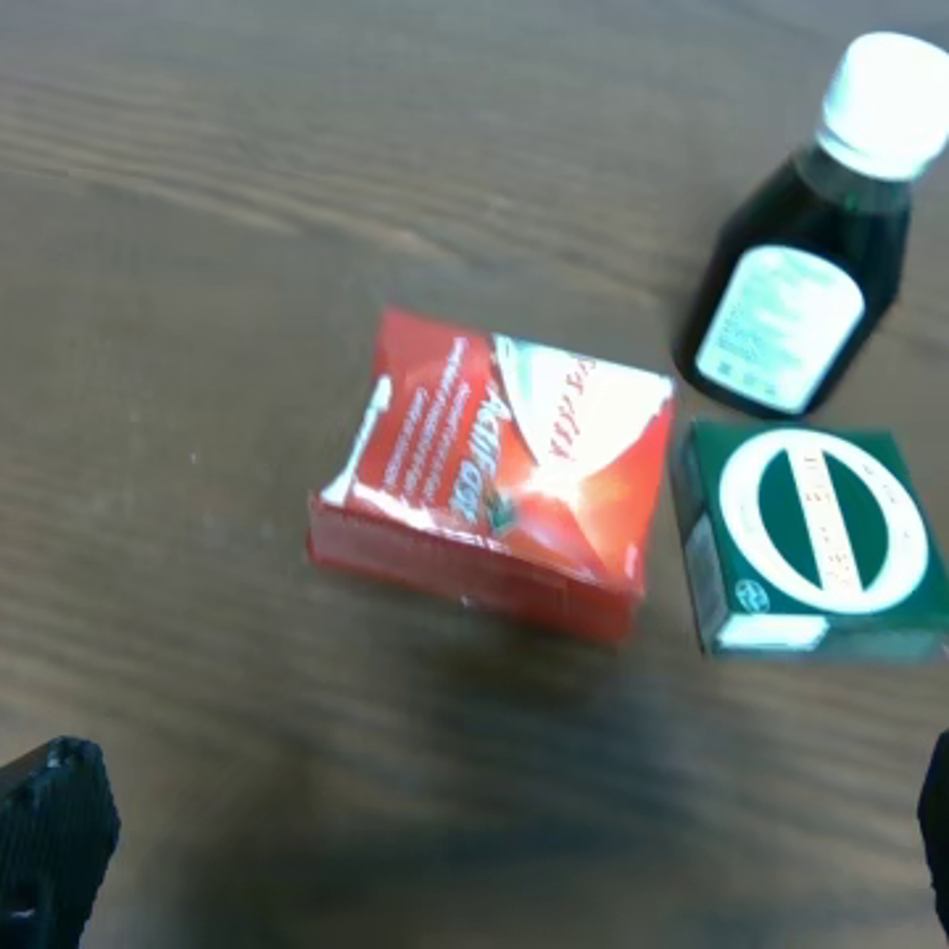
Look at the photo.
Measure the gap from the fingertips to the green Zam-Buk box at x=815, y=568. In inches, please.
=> 5.9 in
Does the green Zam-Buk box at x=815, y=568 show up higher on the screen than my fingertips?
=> yes
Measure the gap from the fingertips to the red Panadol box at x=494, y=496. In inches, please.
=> 4.7 in
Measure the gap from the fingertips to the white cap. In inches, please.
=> 7.3 in
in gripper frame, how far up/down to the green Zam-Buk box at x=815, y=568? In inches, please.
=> down 1.8 in
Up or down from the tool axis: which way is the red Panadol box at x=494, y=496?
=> down
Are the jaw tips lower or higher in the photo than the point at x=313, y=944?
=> higher
